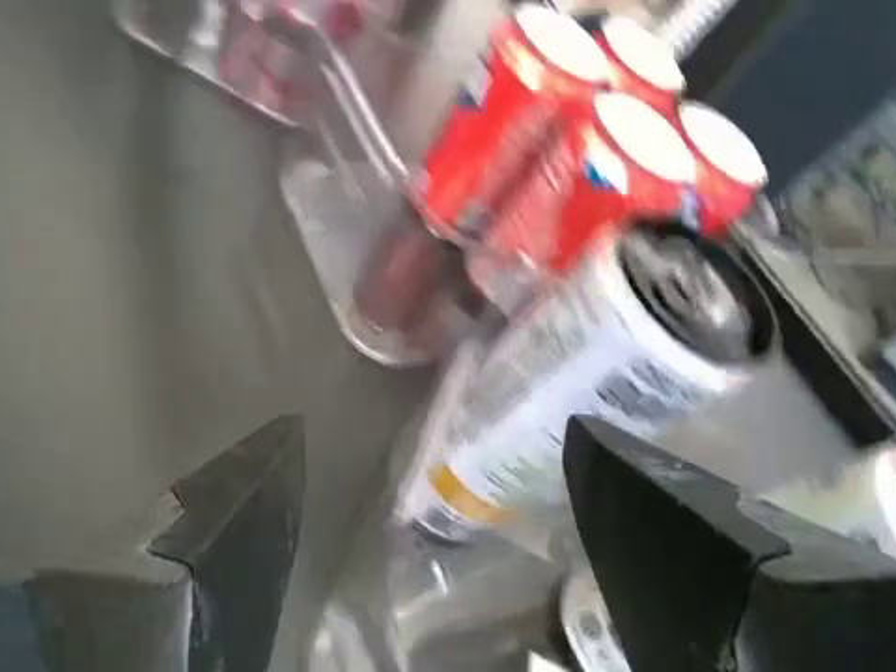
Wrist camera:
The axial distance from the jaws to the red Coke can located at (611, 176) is 19.0 cm.
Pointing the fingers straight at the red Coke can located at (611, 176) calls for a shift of 9.6 cm right and 2.7 cm up.
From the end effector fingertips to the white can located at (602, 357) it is 7.6 cm.
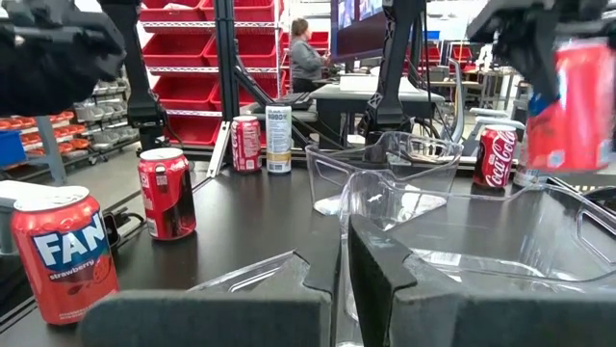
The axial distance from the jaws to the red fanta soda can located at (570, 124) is 19.4 cm.
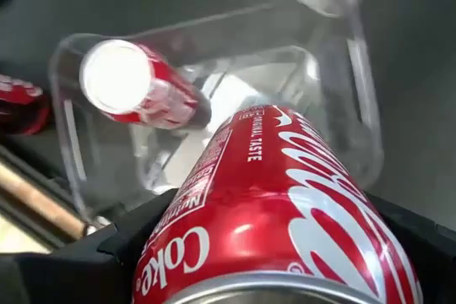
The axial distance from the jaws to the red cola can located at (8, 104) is 18.3 cm.
